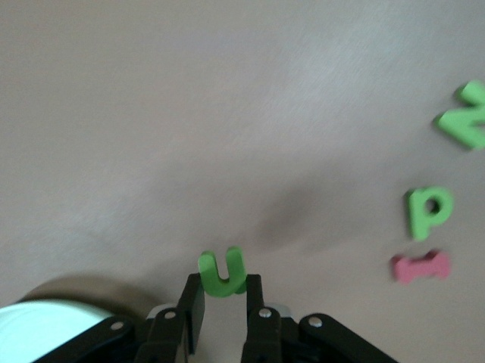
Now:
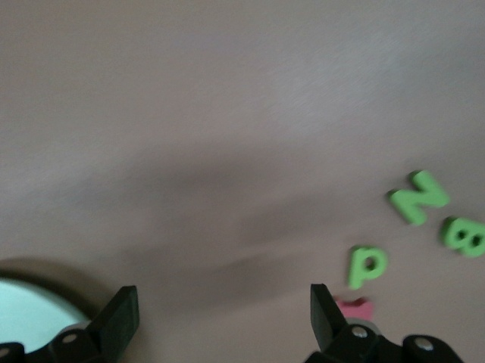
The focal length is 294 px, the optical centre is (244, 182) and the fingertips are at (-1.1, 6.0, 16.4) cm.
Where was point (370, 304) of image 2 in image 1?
[445, 254]
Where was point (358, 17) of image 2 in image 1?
out of view
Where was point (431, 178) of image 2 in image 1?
[483, 88]
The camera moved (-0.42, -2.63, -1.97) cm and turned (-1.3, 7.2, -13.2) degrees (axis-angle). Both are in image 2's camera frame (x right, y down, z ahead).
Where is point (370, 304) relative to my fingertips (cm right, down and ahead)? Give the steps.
In image 1: (445, 254)
Lens distortion: small
Without the rotation = (445, 254) rotated by (1.3, -7.2, 13.2) degrees = (375, 279)
Shift in y = 279 - 304 = -25 px
Pixels from centre = 279 - 182 = 97 px
Depth = (focal length × move down - pixels from centre × move ahead) / shift = (294 × (-2.63) - 97 × (-1.97)) / (-25) = (-773.22 - (-191.09)) / (-25) = -582.13 / (-25) = 23.3 cm
Right of the camera ≈ 10.2 cm
Down from the camera ≈ 9.8 cm
Offset = (right, down, depth) - fingertips = (10.2, 9.8, 23.3) - (-1.1, 6.0, 16.4) = (11.3, 3.8, 6.9) cm
If I closed now, would that point be between the fingertips? no
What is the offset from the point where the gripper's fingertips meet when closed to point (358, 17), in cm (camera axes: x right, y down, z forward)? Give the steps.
In image 1: out of view, so can't triangulate
Depth ≈ 19.6 cm
Right of the camera ≈ 7.7 cm
Down from the camera ≈ -11.2 cm
Offset = (right, down, depth) - fingertips = (7.7, -11.2, 19.6) - (-1.1, 6.0, 16.4) = (8.8, -17.2, 3.2) cm
If I closed now, would that point be between the fingertips? no
